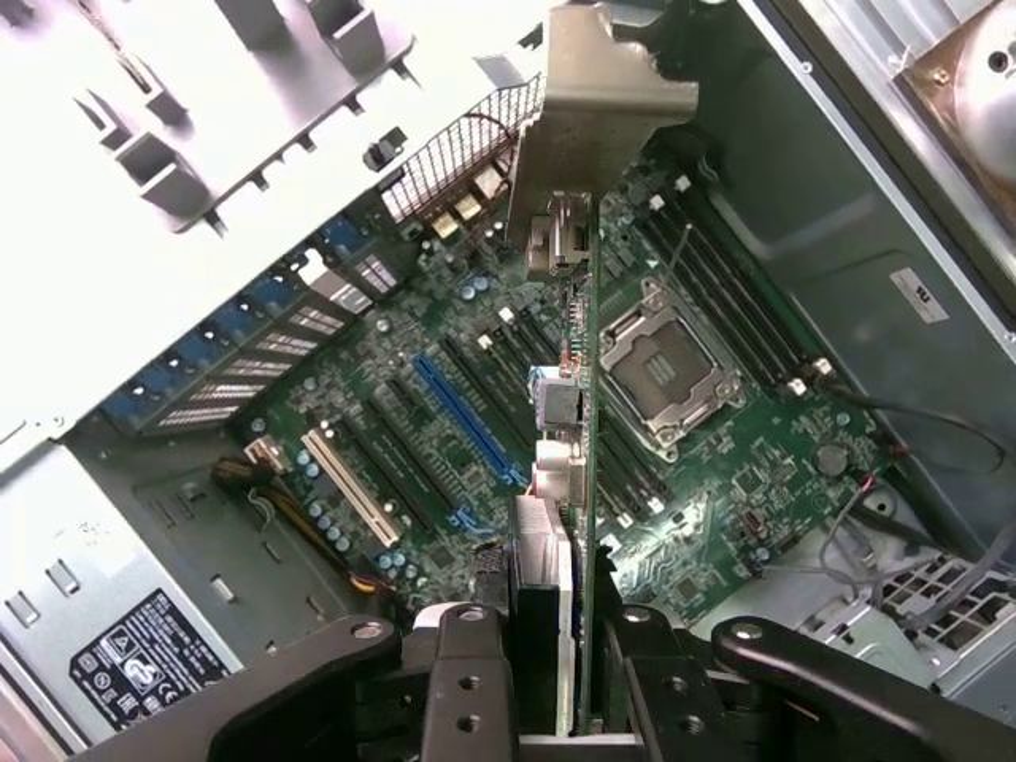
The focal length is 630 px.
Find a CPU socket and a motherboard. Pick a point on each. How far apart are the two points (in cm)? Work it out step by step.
CPU socket: at (672, 373), depth ≈ 39.6 cm
Motherboard: at (400, 435), depth ≈ 38.6 cm
Difference across the image ≈ 17.4 cm
Depth difference = 39.6 - 38.6 = 1.0 cm
Distance = sqrt(difference across the image^2 + depth difference^2) = sqrt(17.4^2 + 1.0^2) = 17.4 cm
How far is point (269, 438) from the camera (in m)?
0.387
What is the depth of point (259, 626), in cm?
27.8
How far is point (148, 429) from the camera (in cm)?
29.3
